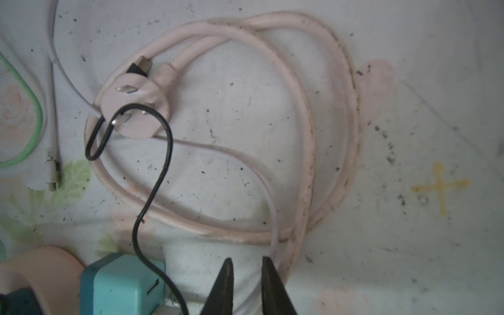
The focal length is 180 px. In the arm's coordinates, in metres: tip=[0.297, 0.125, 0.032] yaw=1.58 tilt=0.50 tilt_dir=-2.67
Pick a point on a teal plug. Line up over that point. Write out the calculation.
Teal plug: pixel (121, 288)
Where the gripper would land: (253, 248)
Gap right in the image ≈ -0.079 m
Gap up in the image ≈ -0.021 m
Image right, in the arm's axes = (cos(yaw), sin(yaw)) = (cos(1.58), sin(1.58)) = (-0.009, 1.000)
Image up, in the arm's axes = (-sin(yaw), cos(yaw)) = (-1.000, -0.009)
Move = gap right · image right + gap up · image up = -0.079 · (-0.009, 1.000) + (-0.021) · (-1.000, -0.009) = (0.022, -0.079) m
Target = tip + move = (0.297, 0.125) + (0.022, -0.079) = (0.319, 0.046) m
Length of the move = √(0.022² + (-0.079)²) = 0.082 m
Lined up to begin with (within 0.02 m)? 0.082 ≥ 0.02, so no
